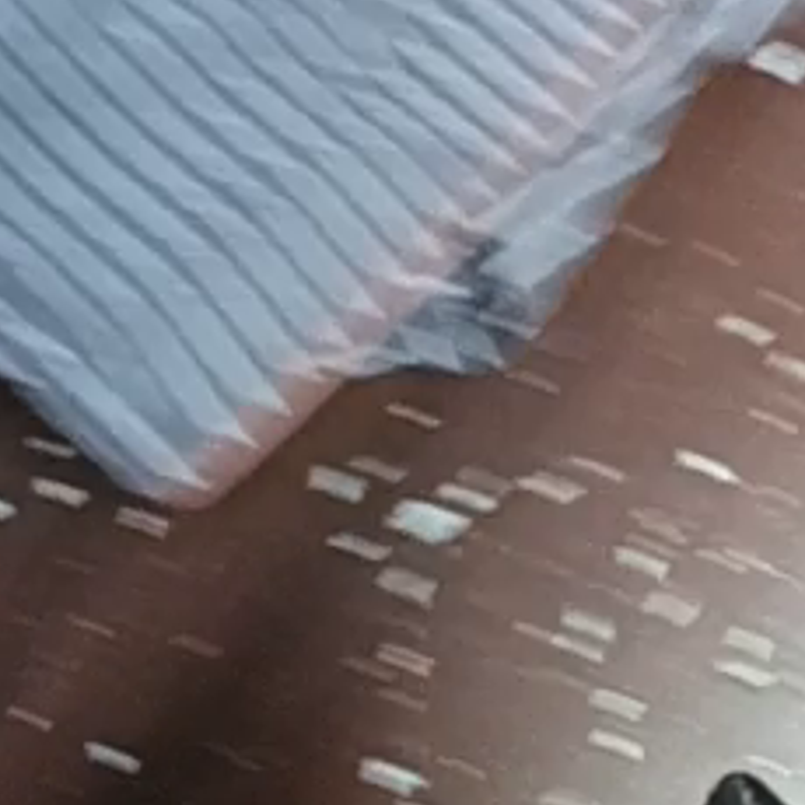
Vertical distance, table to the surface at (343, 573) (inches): 0.0
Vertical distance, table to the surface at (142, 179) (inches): 1.1
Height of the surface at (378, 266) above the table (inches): 0.7
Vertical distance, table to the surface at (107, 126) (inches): 1.1
